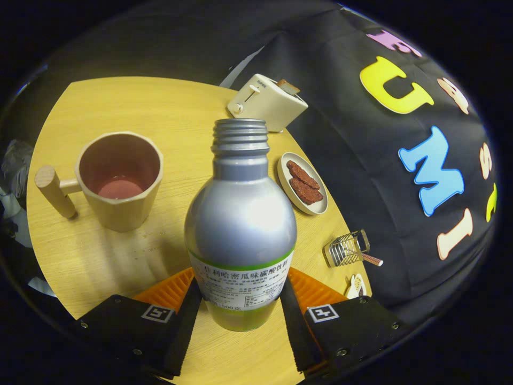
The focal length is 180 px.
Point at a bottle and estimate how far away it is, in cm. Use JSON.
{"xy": [240, 225], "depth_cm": 7.4}
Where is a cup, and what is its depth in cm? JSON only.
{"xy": [119, 179], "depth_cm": 21.8}
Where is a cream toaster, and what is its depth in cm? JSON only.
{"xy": [266, 102], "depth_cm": 39.9}
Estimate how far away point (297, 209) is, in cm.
42.5
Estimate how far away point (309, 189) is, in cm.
46.1
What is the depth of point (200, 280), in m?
0.096
